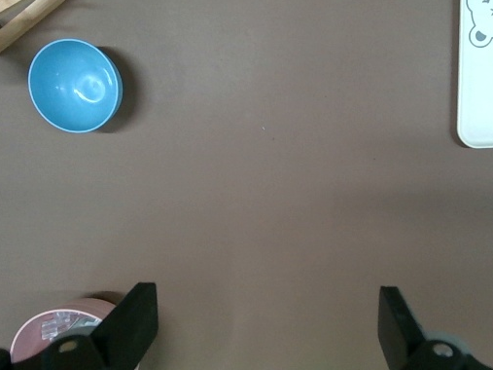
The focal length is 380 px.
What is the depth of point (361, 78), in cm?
58.9
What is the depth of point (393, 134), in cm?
60.2
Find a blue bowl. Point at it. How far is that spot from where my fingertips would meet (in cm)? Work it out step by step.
Where the fingertips would meet: pixel (269, 306), depth ≈ 16.4 cm
Blue bowl: pixel (74, 81), depth ≈ 58.4 cm
Forward = object depth − fingertip depth = 58.4 − 16.4 = 42.0 cm
Right of the fingertips ≈ -33.1 cm
Down from the fingertips ≈ -19.1 cm
Total distance = √(forward² + right² + down²) = √(42.0² + (-33.1)² + (-19.1)²) = 56.8 cm
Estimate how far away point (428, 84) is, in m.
0.587
